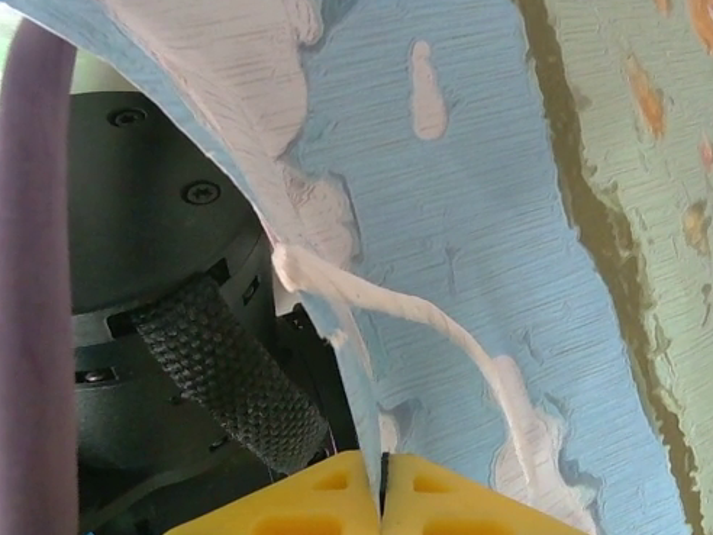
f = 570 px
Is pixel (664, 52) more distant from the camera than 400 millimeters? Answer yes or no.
No

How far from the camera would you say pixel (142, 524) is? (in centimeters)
About 13.6 centimeters

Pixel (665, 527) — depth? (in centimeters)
About 15.6 centimeters

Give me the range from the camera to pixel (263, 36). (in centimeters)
About 10.3 centimeters

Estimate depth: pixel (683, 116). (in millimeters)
About 172 millimeters

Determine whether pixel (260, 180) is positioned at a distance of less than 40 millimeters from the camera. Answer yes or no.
No

